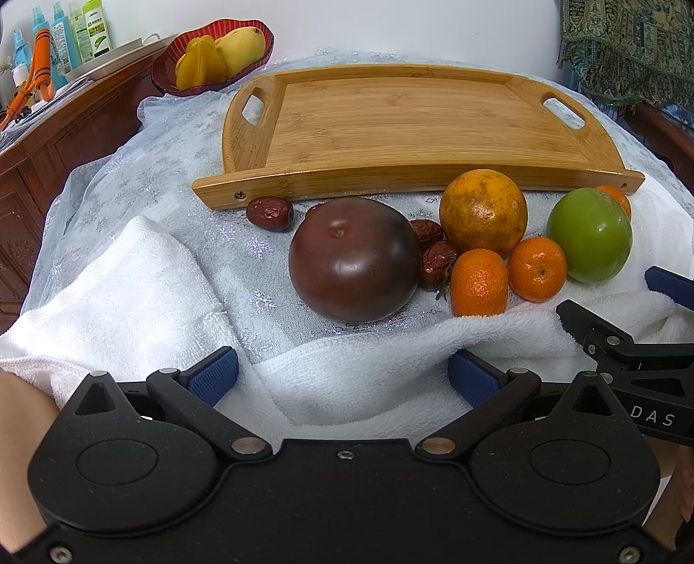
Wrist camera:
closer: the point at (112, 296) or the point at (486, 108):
the point at (112, 296)
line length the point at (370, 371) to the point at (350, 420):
1 in
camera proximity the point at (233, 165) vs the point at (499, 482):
the point at (499, 482)
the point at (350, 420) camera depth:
5 in
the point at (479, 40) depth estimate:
23 in
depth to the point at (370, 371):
5 in
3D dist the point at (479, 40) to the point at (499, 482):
33 in
